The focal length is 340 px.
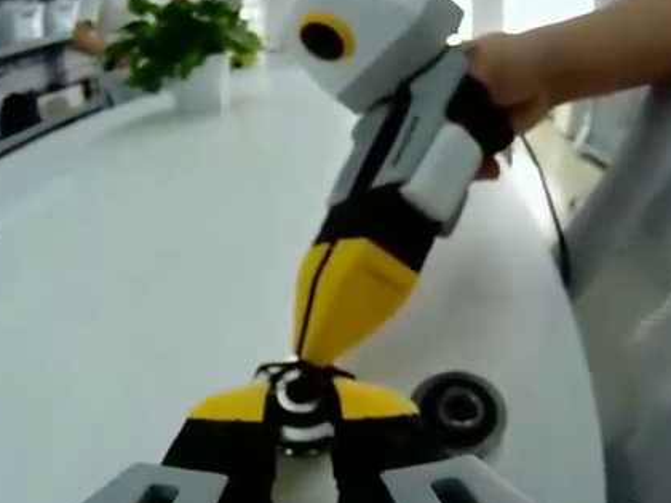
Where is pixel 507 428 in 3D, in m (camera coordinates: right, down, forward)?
(0.079, 0.079, 0.123)

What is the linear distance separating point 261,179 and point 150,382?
243mm

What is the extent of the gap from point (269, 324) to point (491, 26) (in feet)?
17.459

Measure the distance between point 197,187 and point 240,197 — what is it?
2.36 inches

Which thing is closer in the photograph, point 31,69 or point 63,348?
point 63,348

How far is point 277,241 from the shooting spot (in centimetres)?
24.5

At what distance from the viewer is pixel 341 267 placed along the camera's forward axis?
11.5cm

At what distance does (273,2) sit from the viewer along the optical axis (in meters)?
3.913

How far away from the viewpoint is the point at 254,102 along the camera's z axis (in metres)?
0.712

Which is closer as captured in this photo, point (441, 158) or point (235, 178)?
point (441, 158)

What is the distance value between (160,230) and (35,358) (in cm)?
15.1

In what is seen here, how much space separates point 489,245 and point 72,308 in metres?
0.301

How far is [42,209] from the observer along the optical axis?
0.985ft

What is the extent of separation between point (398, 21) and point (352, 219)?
8.5 cm

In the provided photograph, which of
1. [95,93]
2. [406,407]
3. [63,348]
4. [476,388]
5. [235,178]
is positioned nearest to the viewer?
[406,407]

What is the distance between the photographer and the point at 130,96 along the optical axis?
1049 millimetres

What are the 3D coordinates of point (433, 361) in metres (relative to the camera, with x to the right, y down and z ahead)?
(0.050, 0.055, 0.158)

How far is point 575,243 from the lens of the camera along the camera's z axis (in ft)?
0.711

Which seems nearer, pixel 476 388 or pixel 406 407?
pixel 406 407

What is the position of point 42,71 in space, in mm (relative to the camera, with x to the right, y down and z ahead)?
(-2156, -1333, 1541)

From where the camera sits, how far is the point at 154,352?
0.157 m

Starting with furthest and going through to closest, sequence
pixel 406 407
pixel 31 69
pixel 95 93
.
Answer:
pixel 95 93
pixel 31 69
pixel 406 407

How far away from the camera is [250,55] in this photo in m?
0.667
